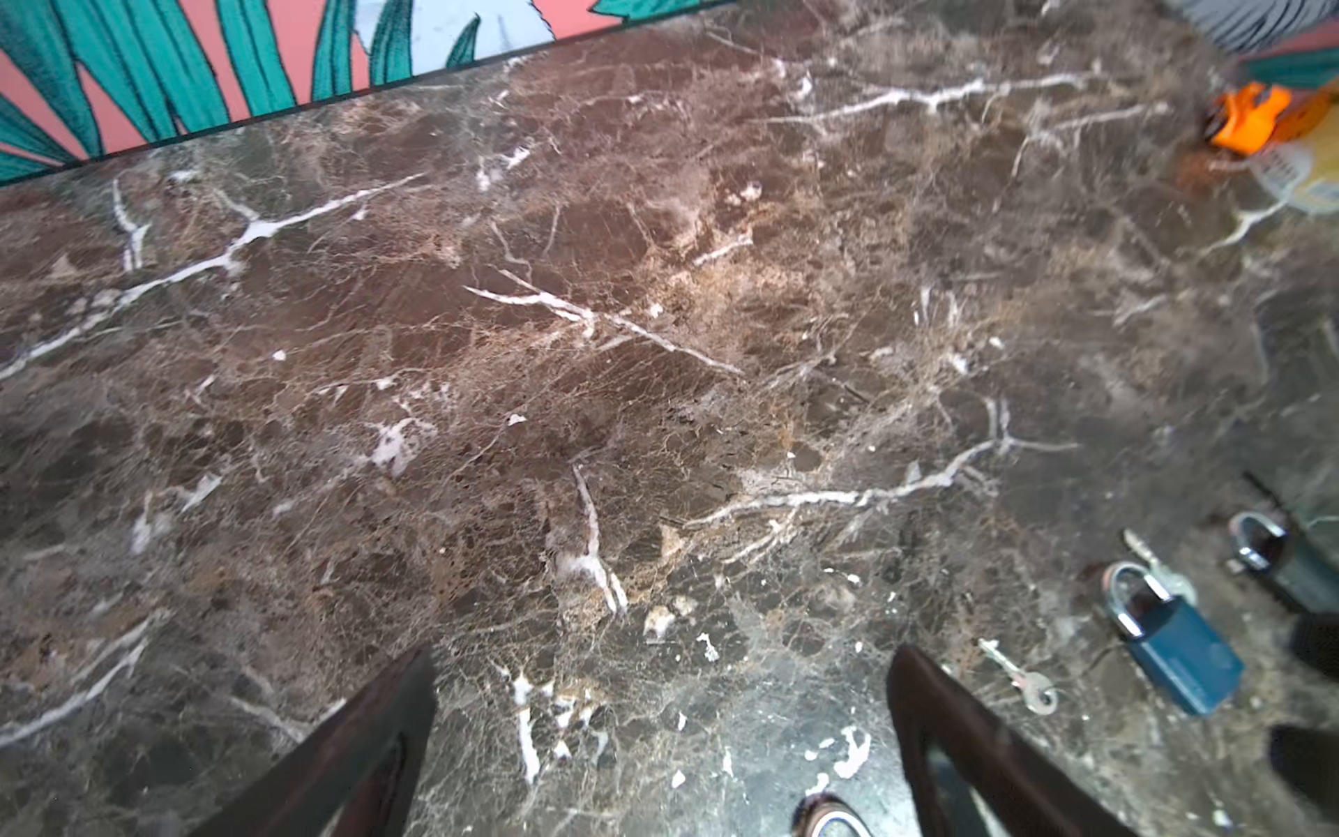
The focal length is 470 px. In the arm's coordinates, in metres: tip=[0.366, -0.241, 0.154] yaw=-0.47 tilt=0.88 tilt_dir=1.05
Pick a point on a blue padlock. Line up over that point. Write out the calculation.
Blue padlock: at (1174, 653)
Where the gripper would land: (633, 646)
Offset right in the image ≈ 0.253 m
Offset up in the image ≈ -0.005 m
Image right, in the arm's axes = (cos(yaw), sin(yaw)) = (cos(-0.47), sin(-0.47)) = (0.892, -0.453)
Image up, in the arm's axes = (-sin(yaw), cos(yaw)) = (0.453, 0.892)
Move = offset right * image right + offset up * image up = 0.253 * (0.892, -0.453) + (-0.005) * (0.453, 0.892) = (0.223, -0.119) m
Goal = tip + move = (0.366, -0.241) + (0.223, -0.119) = (0.589, -0.360) m
Length of the move = sqrt(0.223^2 + (-0.119)^2) = 0.253 m
Lined up already (within 0.02 m)? 0.253 >= 0.02, so no
